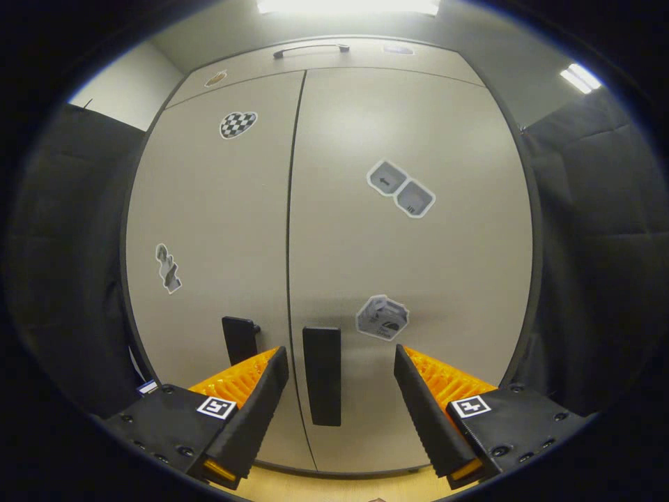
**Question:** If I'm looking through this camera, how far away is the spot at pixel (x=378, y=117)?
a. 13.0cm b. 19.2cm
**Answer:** b

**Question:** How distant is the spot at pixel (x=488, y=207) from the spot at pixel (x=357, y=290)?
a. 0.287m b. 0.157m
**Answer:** b

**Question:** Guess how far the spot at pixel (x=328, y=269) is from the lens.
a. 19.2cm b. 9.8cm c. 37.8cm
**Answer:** a

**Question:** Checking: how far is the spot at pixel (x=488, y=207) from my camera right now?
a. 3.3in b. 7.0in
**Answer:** b

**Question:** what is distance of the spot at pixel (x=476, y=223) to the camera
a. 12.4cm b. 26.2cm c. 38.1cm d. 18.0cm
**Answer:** d

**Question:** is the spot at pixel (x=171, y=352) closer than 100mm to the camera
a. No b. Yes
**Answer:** a

